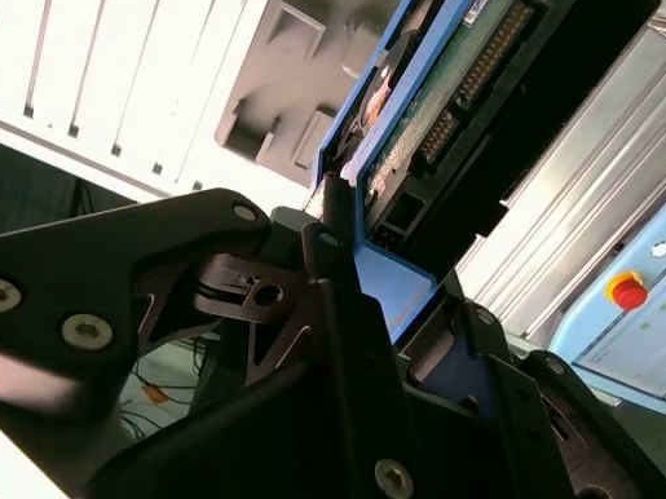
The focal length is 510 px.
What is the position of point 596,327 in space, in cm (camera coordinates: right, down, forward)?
(27.5, 8.1, 52.3)

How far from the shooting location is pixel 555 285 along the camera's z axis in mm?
548

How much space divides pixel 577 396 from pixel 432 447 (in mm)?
50

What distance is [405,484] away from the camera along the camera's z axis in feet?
0.223

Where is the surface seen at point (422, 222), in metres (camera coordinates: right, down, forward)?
(0.024, -0.007, 0.138)

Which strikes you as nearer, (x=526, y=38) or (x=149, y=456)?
(x=149, y=456)

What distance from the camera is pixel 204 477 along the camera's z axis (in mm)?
62

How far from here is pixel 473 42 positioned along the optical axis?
0.125 metres

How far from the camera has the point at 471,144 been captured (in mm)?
128

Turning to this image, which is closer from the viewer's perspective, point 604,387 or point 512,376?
point 512,376

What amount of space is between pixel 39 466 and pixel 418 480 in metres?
0.049

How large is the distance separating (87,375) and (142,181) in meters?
0.465

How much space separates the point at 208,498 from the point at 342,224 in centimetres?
8.2

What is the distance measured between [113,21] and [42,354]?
0.436 meters

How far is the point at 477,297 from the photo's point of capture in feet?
1.828

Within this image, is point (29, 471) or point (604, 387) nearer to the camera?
point (29, 471)

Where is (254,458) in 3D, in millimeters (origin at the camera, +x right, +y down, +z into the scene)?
(-11, 28, 68)

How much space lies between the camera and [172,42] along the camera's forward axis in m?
0.433

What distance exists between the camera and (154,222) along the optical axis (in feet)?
0.318

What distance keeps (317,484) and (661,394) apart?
670mm

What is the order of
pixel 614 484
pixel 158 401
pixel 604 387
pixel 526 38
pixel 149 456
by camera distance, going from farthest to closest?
1. pixel 158 401
2. pixel 604 387
3. pixel 526 38
4. pixel 614 484
5. pixel 149 456

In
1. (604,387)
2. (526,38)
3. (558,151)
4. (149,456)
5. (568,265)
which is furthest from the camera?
(604,387)

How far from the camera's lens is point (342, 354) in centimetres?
8.4
